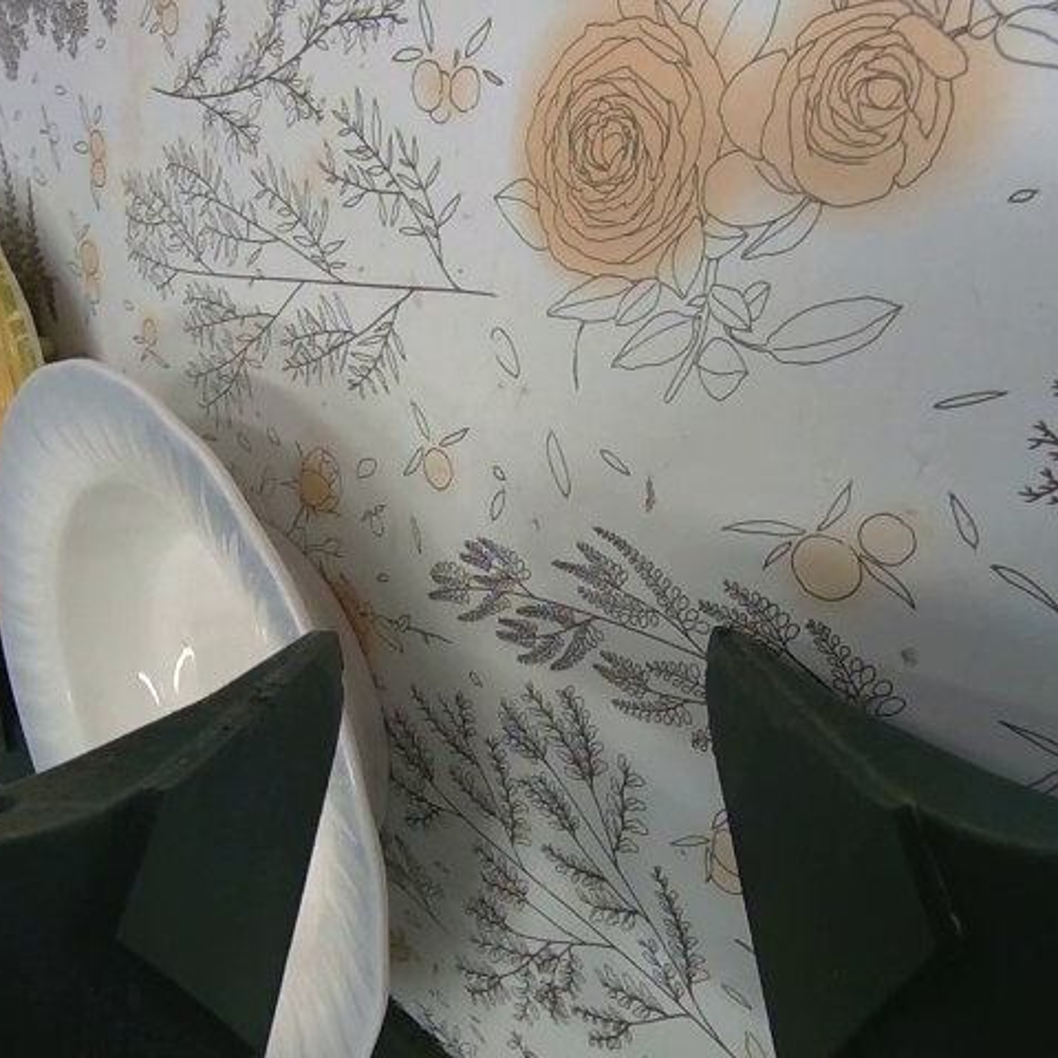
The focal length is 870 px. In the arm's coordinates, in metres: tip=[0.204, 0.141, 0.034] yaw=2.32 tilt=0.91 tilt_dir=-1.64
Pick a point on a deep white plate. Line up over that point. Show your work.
Deep white plate: at (146, 589)
Spot straight below the gripper: (611, 612)
Gap right in the image ≈ -0.171 m
Gap up in the image ≈ -0.030 m, after correcting for the viewing angle (in raw pixels, the point is above the landing spot)
Image right, in the arm's axes = (cos(yaw), sin(yaw)) = (cos(2.32), sin(2.32)) = (-0.681, 0.732)
Image up, in the arm's axes = (-sin(yaw), cos(yaw)) = (-0.732, -0.681)
Move = gap right × image right + gap up × image up = -0.171 × (-0.681, 0.732) + (-0.030) × (-0.732, -0.681) = (0.138, -0.105) m
Goal = tip + move = (0.204, 0.141) + (0.138, -0.105) = (0.342, 0.036) m
Distance to move = √(0.138² + (-0.105)²) = 0.173 m
Lined up before the move (within 0.02 m)? 0.173 ≥ 0.02, so no
